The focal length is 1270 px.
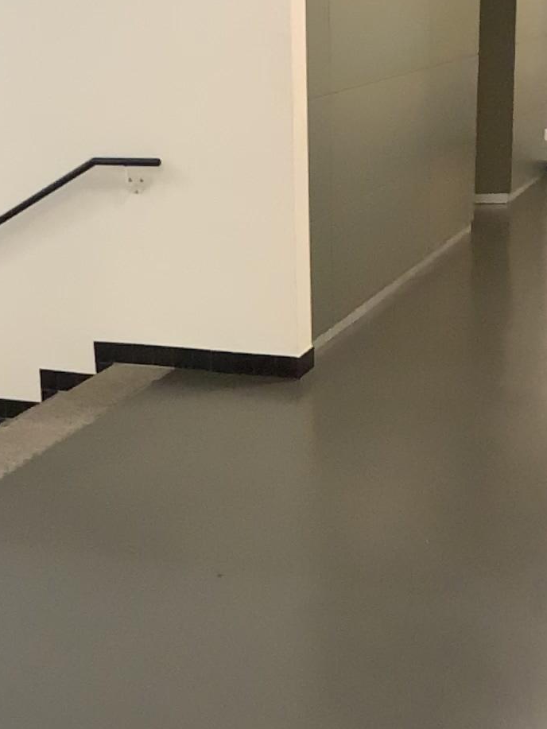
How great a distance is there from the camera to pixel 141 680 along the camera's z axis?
2906 millimetres

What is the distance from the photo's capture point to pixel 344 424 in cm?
465

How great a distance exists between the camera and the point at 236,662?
9.79 feet

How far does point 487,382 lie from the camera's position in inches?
199

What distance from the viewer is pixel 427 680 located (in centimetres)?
289

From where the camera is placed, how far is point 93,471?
4.26 metres

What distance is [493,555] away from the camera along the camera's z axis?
3.55m

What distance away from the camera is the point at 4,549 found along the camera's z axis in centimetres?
364

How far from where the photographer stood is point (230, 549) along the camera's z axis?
143 inches
